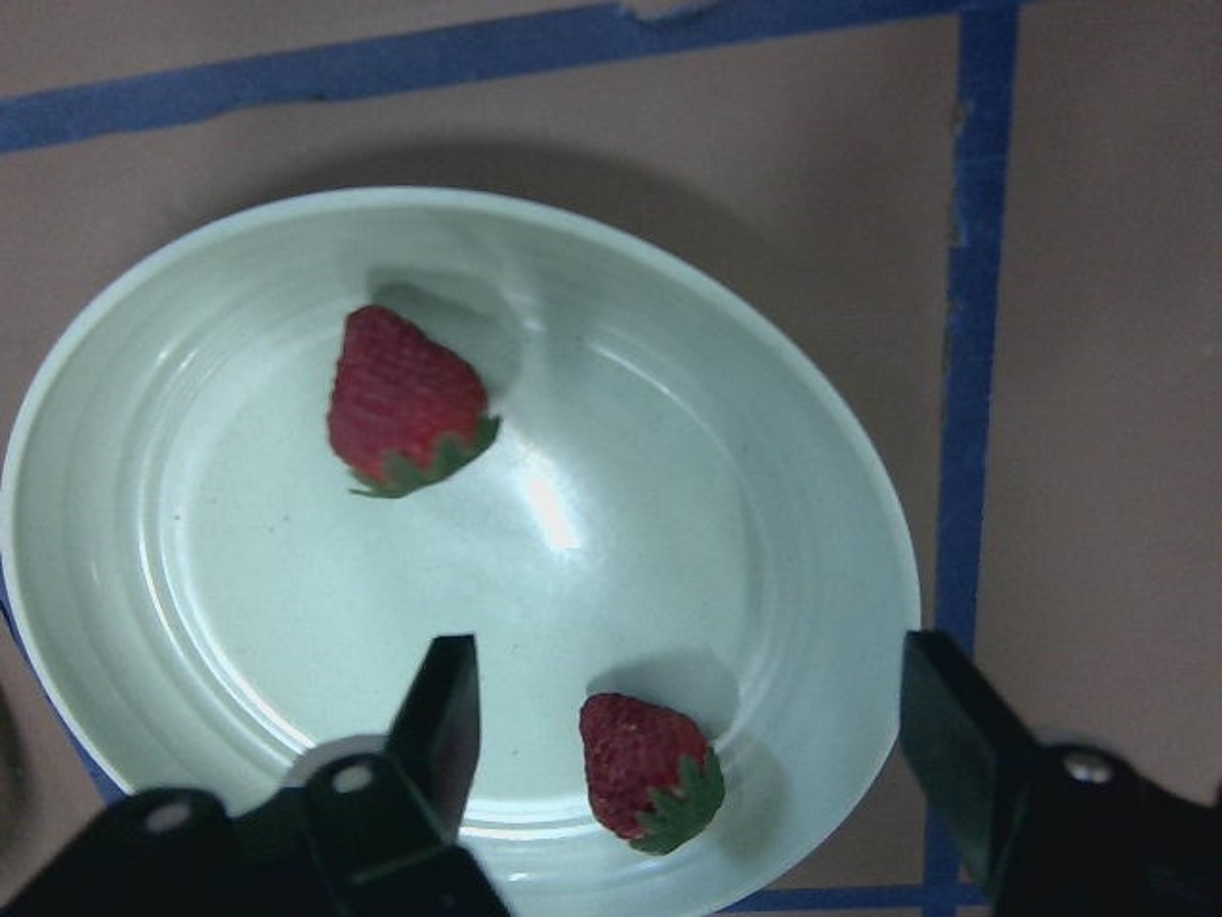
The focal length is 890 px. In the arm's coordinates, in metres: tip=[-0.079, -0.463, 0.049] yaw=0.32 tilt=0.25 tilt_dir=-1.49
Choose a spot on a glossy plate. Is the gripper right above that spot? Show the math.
Glossy plate: at (676, 533)
Spot straight below the gripper: (693, 532)
Error right in the picture ≈ -0.003 m
Error up in the picture ≈ -0.001 m
Picture right, in the arm's axes = (cos(yaw), sin(yaw)) = (cos(0.32), sin(0.32)) = (0.949, 0.315)
Picture up, in the arm's axes = (-sin(yaw), cos(yaw)) = (-0.315, 0.949)
Move = error right * picture right + error up * picture up = -0.003 * (0.949, 0.315) + (-0.001) * (-0.315, 0.949) = (-0.003, -0.002) m
Goal = tip + move = (-0.079, -0.463) + (-0.003, -0.002) = (-0.082, -0.465) m
Length of the move = sqrt((-0.003)^2 + (-0.002)^2) = 0.004 m
Lined up (within 0.02 m)? 0.004 < 0.02, so yes
